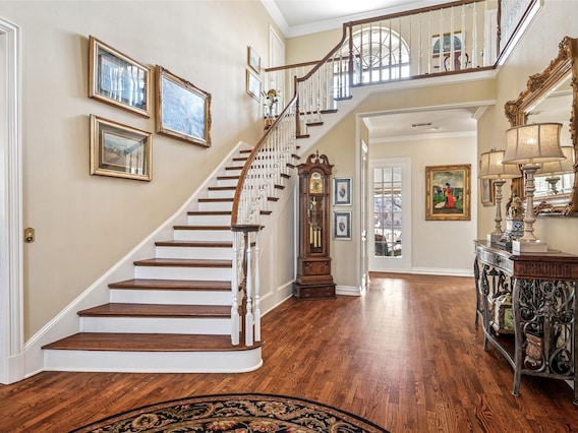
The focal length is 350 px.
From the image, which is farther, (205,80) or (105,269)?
(205,80)

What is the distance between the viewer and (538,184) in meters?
2.90

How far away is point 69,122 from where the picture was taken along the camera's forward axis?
9.44 ft

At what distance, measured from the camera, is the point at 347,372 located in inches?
102

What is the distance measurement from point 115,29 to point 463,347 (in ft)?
14.5

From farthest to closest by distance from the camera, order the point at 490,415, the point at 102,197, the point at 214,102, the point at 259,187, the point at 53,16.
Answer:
the point at 214,102
the point at 259,187
the point at 102,197
the point at 53,16
the point at 490,415

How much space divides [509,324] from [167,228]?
11.8ft

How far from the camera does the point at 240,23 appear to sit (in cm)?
586

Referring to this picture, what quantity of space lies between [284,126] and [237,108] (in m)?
1.13

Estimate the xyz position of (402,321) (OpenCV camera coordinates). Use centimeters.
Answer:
(126, 117, 387)

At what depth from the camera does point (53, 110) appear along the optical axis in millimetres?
2727

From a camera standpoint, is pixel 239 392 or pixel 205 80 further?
pixel 205 80

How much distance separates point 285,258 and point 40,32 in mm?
3537

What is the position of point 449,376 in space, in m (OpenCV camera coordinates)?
(1.16, 1.16, 2.51)

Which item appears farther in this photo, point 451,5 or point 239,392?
point 451,5

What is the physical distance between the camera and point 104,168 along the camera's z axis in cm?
321

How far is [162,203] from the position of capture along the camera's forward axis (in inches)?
160

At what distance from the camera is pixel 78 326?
293 cm

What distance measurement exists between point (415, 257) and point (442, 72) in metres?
3.81

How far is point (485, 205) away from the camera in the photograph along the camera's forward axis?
469 centimetres

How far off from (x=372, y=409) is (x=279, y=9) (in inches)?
296

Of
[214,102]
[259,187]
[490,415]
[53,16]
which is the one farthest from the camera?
[214,102]

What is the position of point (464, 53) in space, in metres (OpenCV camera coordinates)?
(2.94, -2.73, 5.83)
